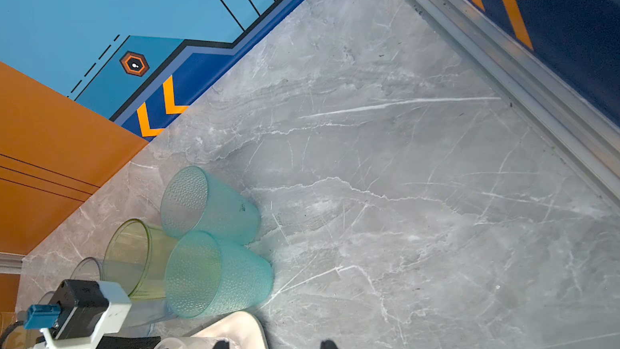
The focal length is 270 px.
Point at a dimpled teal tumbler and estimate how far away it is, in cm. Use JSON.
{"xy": [220, 279], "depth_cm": 24.7}
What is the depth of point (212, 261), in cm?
25.7
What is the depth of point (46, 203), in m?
0.696
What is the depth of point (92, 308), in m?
0.199
